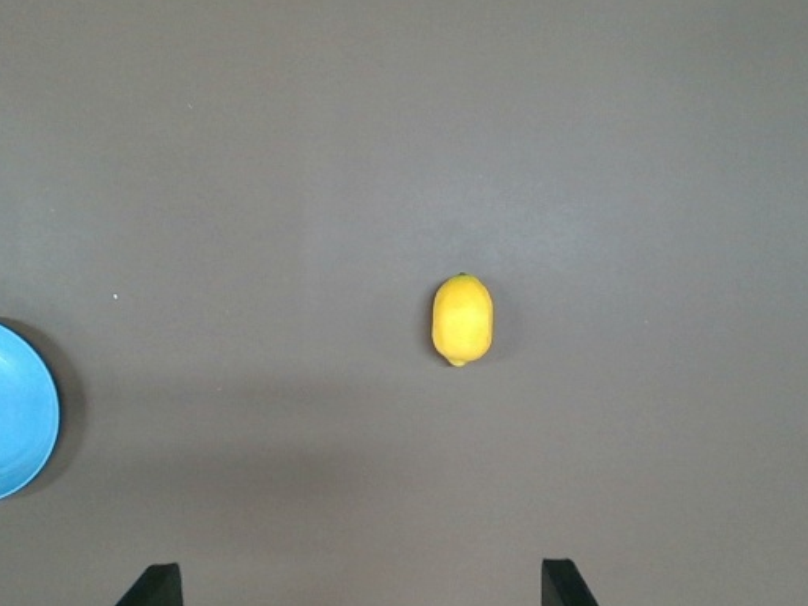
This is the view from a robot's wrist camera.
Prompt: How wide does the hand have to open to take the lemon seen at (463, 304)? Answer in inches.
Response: 2.2in

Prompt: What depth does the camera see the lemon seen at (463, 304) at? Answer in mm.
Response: 588mm

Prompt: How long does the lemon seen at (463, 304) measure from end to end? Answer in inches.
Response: 3.6in

